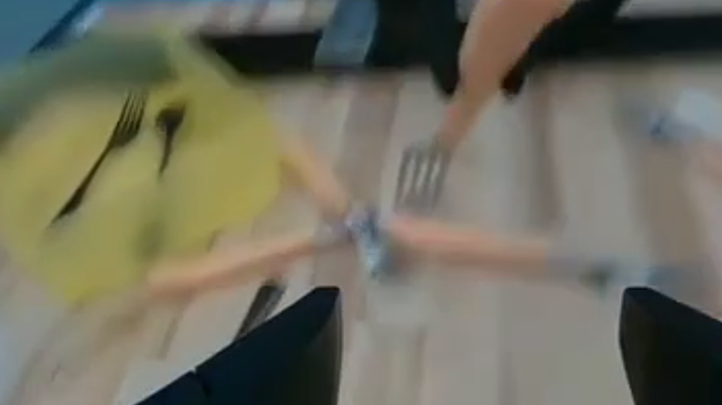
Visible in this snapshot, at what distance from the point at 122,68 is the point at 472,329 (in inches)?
17.16

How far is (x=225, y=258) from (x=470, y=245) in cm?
16.3

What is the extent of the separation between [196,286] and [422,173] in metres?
0.18

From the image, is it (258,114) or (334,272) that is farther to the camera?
(258,114)

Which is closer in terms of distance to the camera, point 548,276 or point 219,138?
point 548,276

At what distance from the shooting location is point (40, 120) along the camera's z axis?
2.006 ft

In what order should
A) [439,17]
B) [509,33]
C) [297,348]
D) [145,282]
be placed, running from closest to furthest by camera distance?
1. [297,348]
2. [509,33]
3. [439,17]
4. [145,282]

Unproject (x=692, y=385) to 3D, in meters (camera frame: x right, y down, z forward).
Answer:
(0.041, 0.023, 0.079)

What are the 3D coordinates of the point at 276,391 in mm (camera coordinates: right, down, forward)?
(-9, 21, 74)

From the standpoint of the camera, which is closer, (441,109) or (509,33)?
(509,33)

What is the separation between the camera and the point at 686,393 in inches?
3.19

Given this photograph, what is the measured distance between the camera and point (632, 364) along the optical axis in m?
0.10

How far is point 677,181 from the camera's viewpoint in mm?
458

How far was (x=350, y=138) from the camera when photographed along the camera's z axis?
0.56m

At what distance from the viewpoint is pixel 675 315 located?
89mm

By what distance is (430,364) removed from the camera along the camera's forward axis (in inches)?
14.73

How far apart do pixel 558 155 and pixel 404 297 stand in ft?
0.58

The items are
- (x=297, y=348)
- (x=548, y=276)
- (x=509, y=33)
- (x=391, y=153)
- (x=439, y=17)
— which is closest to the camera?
(x=297, y=348)

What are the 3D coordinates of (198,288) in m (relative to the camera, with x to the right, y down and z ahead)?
(-0.105, 0.057, 0.447)

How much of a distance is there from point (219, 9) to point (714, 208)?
58.2cm

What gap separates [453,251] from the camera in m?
0.43

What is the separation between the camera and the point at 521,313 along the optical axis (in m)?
0.39

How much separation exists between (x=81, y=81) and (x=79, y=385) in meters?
0.33
